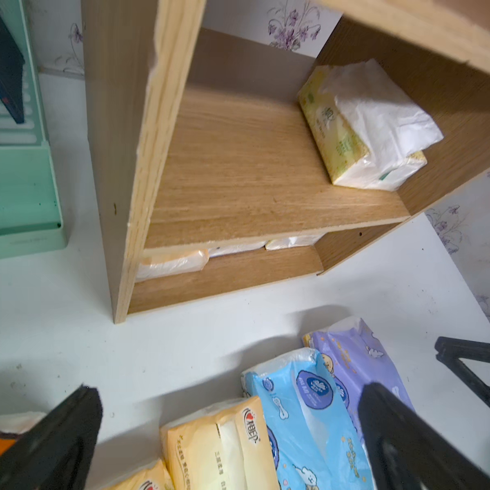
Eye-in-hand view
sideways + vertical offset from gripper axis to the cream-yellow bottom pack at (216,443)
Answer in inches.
Go 0.6 inches left and 7.0 inches down.

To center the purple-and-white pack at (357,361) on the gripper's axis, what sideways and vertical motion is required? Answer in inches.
It's 6.2 inches right and 7.5 inches down in the gripper's frame.

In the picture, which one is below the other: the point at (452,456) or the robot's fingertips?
The point at (452,456) appears below the robot's fingertips in the picture.

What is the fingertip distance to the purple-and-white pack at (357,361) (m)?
Close to 0.305 meters.

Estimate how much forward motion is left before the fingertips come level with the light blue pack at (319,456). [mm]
93 millimeters or so.

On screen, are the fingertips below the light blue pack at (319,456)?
No.

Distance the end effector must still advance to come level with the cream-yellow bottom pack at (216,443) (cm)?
Something like 8.3 centimeters.

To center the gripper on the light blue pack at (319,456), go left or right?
Right!

